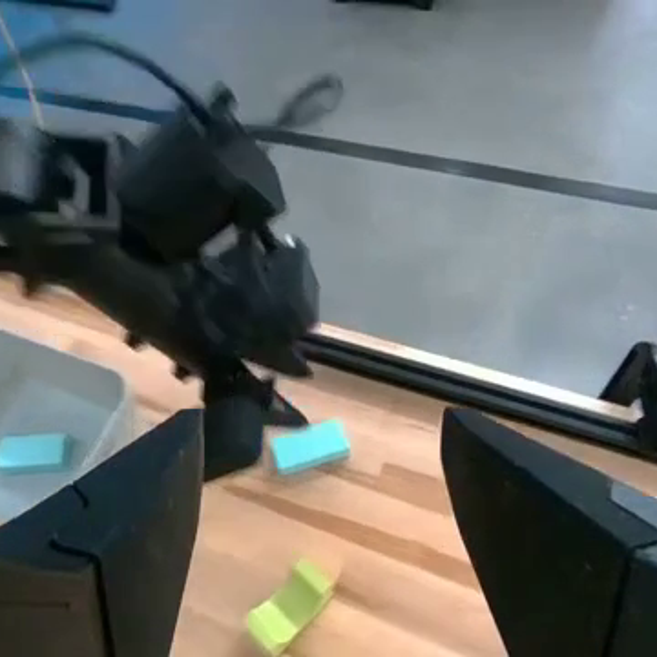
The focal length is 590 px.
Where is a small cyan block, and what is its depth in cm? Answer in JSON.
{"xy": [309, 448], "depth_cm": 48.7}
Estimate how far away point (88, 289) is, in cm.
32.7
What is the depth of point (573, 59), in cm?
223.8
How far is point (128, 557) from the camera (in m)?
0.07
